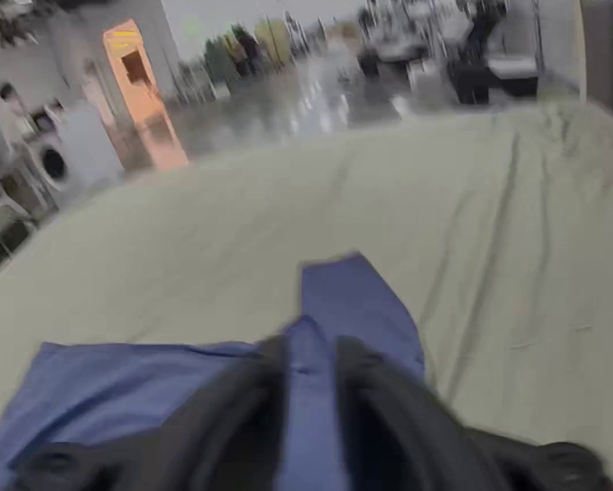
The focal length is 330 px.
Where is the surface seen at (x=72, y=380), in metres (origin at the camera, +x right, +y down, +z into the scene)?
(-0.333, 0.205, 0.371)

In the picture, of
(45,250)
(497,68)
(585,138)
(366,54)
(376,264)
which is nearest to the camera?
(376,264)

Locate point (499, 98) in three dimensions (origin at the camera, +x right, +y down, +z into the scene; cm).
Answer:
(138.4, -101.0, 189.8)

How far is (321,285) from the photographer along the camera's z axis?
0.430m

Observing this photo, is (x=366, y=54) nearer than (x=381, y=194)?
No

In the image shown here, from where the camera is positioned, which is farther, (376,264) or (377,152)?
(377,152)

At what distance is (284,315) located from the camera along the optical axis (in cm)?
40.9

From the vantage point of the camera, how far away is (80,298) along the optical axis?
1.798ft

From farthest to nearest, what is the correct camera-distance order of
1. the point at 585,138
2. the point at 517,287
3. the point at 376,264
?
the point at 585,138 → the point at 376,264 → the point at 517,287

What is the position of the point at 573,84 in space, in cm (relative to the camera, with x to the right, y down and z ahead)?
(224.5, -125.9, 188.5)

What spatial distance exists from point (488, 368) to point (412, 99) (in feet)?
9.036

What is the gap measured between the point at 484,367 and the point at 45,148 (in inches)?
128.44

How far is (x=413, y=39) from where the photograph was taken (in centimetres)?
362.6

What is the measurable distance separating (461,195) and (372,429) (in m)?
0.517

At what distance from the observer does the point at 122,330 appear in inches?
17.65

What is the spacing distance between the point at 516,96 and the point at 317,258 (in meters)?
2.282

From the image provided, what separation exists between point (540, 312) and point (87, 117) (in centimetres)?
330.8

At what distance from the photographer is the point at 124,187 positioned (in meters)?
1.062

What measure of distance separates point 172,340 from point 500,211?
51.5 centimetres

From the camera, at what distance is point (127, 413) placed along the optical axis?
1.065 feet

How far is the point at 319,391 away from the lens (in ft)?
1.008

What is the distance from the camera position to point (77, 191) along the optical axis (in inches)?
95.62

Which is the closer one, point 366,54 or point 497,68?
point 497,68
